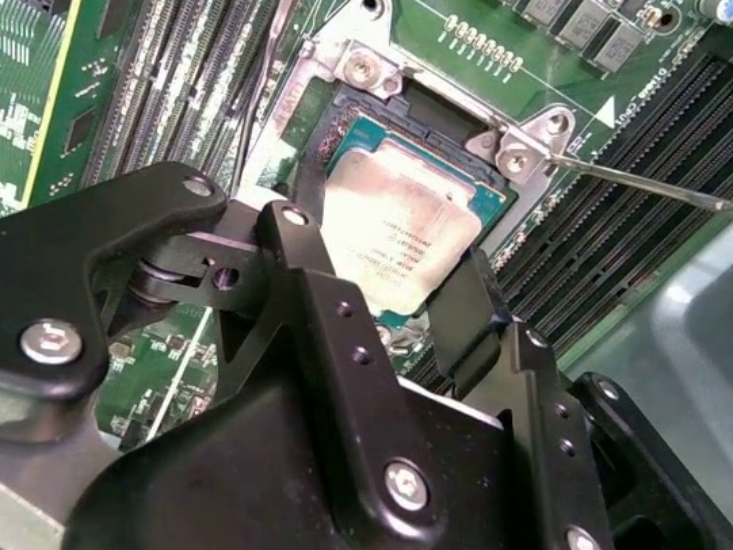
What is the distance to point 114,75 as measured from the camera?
0.13 metres

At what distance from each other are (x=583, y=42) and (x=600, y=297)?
0.08 meters

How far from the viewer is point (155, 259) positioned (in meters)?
0.10

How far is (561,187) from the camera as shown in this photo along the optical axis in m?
0.15

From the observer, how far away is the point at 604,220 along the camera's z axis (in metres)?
0.15

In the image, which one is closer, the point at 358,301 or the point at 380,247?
the point at 358,301

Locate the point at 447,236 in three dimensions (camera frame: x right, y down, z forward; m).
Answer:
(0.022, -0.010, 0.146)

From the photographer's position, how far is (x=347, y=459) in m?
0.07

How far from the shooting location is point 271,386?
0.252 ft

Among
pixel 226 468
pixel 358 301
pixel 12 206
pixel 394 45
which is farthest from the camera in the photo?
pixel 12 206

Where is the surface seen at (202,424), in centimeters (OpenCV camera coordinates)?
(-2.1, 1.9, 6.7)

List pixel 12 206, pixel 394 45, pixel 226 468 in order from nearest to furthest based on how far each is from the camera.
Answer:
pixel 226 468 < pixel 394 45 < pixel 12 206

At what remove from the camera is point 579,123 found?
5.59 inches

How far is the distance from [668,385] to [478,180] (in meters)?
0.08

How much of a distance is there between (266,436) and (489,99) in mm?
106

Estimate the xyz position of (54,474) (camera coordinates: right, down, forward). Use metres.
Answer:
(-0.036, 0.023, 0.060)

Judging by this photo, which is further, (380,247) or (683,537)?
(380,247)

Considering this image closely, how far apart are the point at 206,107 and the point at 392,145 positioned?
0.162 ft

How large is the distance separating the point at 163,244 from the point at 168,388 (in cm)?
12.0

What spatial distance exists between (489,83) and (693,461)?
4.32 inches

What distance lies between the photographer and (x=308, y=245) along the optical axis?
10.6 centimetres

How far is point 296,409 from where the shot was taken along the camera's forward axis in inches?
2.94

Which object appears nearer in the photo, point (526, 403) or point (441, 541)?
point (441, 541)
